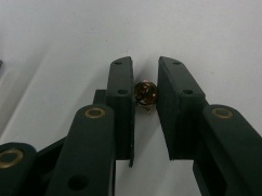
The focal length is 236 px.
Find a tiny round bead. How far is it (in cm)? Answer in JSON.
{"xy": [146, 92], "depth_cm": 10.2}
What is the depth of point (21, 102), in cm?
11.1
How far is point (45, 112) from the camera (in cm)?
11.1
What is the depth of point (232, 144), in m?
0.060
